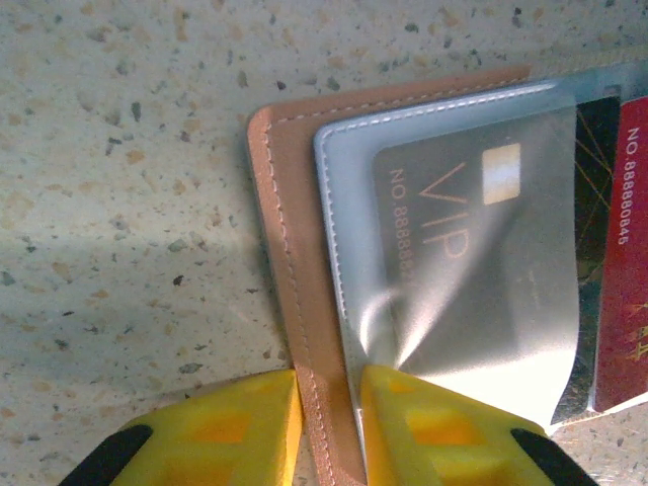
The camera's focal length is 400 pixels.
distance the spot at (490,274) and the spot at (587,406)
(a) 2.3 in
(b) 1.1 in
a
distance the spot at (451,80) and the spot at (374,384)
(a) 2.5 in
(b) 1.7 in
a
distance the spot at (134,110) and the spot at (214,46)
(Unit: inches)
0.7 in.
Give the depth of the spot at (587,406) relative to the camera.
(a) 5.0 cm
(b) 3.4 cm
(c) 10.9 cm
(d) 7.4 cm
c
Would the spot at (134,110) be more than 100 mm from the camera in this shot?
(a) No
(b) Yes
a
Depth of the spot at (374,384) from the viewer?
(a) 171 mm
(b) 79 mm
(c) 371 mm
b
